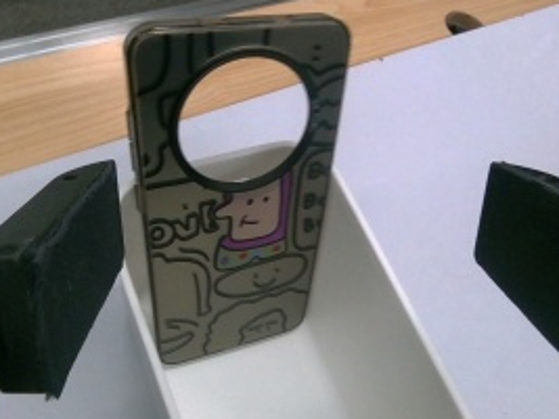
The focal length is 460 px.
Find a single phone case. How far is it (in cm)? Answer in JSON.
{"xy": [239, 244], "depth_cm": 19.4}
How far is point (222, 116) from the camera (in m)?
0.322
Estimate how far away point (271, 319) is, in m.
0.235
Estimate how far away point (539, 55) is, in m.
0.438
